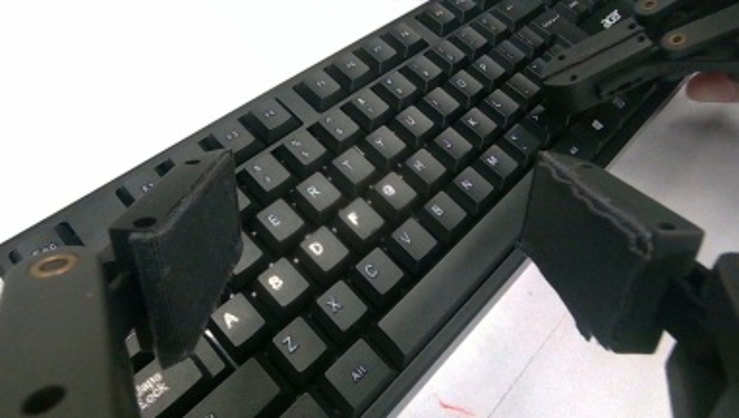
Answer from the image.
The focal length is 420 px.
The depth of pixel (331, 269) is 14.7 centimeters.
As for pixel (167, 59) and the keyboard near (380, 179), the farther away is pixel (167, 59).
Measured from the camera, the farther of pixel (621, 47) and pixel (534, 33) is pixel (534, 33).
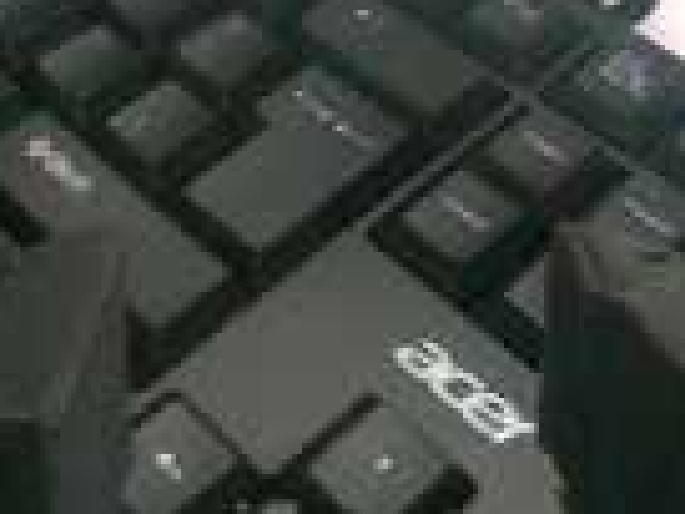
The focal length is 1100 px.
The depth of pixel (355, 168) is 16.6 centimeters.
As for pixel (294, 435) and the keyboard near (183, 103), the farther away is the keyboard near (183, 103).
